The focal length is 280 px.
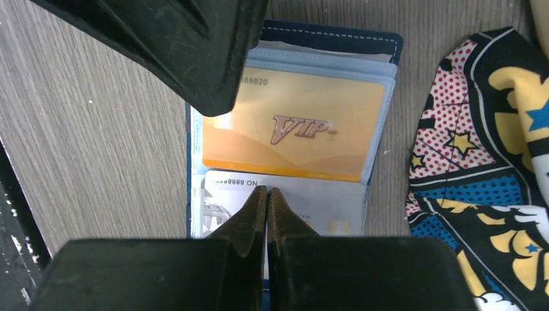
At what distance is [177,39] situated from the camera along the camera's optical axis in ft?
0.245

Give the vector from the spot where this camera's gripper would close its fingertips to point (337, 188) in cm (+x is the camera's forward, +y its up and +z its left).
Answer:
(0.1, 0.2, -3.9)

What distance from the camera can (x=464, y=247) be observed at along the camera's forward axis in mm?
170

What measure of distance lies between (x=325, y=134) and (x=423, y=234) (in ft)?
0.295

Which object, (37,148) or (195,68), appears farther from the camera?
(37,148)

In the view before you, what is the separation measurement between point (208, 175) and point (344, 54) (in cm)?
9.0

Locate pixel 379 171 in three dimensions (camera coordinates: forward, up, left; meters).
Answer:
(0.158, -0.007, -0.061)

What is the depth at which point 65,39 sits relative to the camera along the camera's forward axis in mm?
139

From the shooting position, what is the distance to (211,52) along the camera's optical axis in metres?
0.077

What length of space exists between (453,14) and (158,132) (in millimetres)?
160

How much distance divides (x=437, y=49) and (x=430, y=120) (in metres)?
0.035

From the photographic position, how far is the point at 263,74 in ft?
0.424

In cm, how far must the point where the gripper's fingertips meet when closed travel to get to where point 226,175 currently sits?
2.3

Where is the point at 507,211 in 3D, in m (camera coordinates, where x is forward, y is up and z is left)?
(0.158, -0.030, -0.135)

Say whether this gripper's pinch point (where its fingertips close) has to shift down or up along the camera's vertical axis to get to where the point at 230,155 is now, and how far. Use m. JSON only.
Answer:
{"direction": "up", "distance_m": 0.020}

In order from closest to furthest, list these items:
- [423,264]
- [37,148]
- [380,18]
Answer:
1. [423,264]
2. [380,18]
3. [37,148]

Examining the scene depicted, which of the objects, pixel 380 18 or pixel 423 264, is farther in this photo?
pixel 380 18

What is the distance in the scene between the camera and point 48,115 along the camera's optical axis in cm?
15.1

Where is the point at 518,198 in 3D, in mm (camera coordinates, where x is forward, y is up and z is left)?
(133, -19, -119)

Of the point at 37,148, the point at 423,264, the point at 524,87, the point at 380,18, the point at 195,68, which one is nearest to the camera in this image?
the point at 423,264

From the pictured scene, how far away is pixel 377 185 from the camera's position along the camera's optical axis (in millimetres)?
161

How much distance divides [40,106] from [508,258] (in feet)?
0.938

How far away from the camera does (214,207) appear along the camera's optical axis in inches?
5.98

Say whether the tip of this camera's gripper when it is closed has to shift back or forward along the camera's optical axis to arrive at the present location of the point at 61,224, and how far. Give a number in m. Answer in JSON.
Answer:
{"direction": "forward", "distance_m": 0.023}

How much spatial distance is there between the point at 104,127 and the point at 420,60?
0.558 ft

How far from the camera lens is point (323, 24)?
0.443 ft

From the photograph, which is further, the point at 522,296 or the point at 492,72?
the point at 522,296
